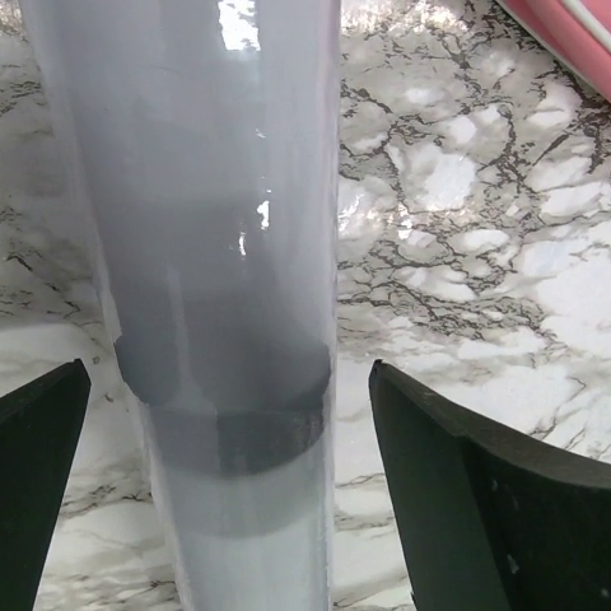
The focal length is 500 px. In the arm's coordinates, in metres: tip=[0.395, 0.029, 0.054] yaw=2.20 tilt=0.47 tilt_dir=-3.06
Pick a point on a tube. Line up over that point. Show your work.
Tube: pixel (219, 253)
Spot straight below the gripper: (205, 317)
Offset right in the picture ≈ -0.004 m
Offset up in the picture ≈ 0.044 m
Picture right, in the arm's axes = (cos(yaw), sin(yaw)) = (cos(2.20), sin(2.20)) = (-0.589, 0.808)
Picture up, in the arm's axes = (-sin(yaw), cos(yaw)) = (-0.808, -0.589)
Move = offset right × picture right + offset up × picture up = -0.004 × (-0.589, 0.808) + 0.044 × (-0.808, -0.589) = (-0.033, -0.029) m
Goal = tip + move = (0.395, 0.029) + (-0.033, -0.029) = (0.362, 0.000) m
Distance to move = √((-0.033)² + (-0.029)²) = 0.044 m
Lined up to begin with (within 0.02 m)? 0.044 ≥ 0.02, so no
